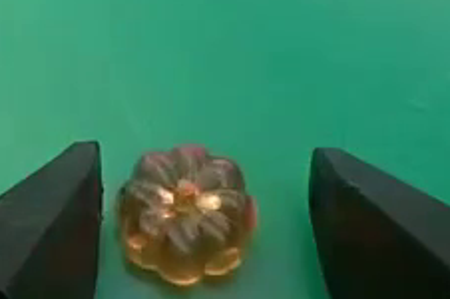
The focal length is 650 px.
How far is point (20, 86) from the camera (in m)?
0.130
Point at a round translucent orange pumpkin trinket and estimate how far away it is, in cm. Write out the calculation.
Pixel: (184, 214)
Edge pixels: (187, 146), (187, 286)
Span in the image = 286 - 146 = 140 px
True span ≈ 2.3 cm
Distance = focal length · true span / span in the image = 650 · 2.3 / 140 = 10.7 cm
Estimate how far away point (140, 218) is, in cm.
10.5
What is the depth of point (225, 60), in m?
0.133
